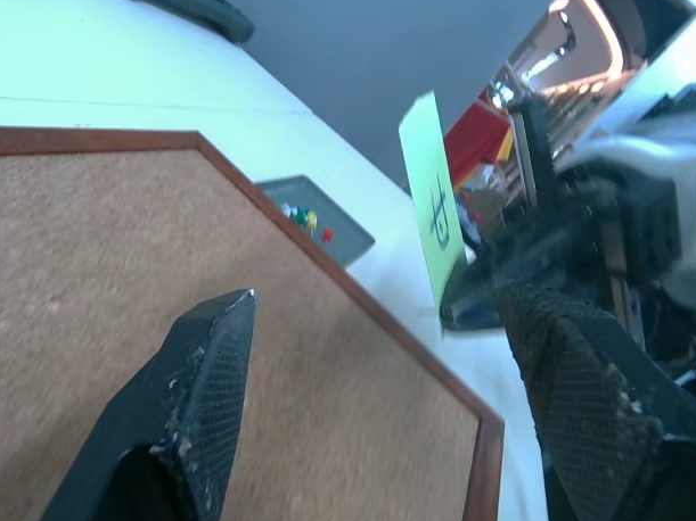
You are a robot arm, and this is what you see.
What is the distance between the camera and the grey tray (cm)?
It's roughly 39.0 centimeters from the lens.
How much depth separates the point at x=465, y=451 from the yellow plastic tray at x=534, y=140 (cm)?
I don't see any yellow plastic tray in this image.
